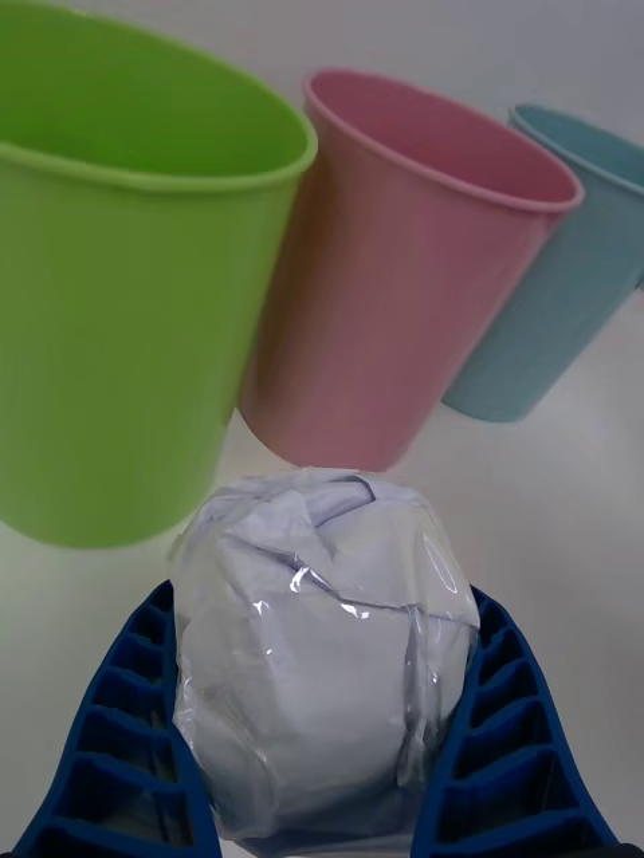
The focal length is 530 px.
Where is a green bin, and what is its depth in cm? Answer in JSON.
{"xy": [141, 221], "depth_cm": 16.4}
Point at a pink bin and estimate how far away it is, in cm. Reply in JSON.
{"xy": [405, 231], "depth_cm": 25.3}
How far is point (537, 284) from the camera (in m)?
0.389
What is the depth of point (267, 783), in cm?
8.8
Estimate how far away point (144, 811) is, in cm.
8.3
